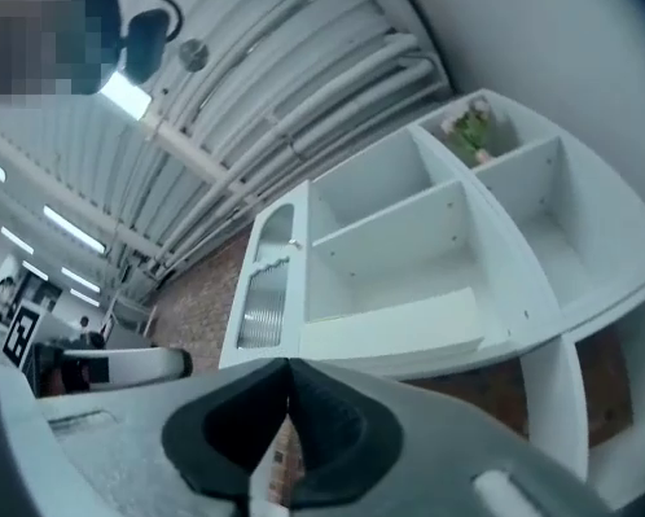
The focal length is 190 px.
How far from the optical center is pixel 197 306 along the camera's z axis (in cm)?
167.9

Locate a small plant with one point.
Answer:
(469, 127)

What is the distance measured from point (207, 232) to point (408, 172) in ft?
6.777

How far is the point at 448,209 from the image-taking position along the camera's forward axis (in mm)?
439

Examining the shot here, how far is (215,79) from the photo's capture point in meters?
1.054

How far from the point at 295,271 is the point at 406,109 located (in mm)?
1316

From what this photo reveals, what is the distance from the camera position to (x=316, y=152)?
130.8 centimetres

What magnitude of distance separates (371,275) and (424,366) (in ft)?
1.350

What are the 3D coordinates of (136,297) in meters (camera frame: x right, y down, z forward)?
(-4.191, 0.924, 3.222)

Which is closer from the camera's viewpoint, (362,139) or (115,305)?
(362,139)

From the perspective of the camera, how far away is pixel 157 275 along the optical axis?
106.15 inches

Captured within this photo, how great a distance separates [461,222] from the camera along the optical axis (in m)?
0.466

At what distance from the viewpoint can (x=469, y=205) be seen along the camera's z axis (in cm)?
39.3

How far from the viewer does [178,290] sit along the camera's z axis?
2.323 metres

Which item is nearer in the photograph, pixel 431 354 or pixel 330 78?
pixel 431 354

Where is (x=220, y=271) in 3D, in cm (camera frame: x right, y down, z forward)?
(-98.5, 13.0, 173.5)

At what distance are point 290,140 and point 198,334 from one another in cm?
172.4

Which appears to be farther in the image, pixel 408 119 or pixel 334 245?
pixel 408 119
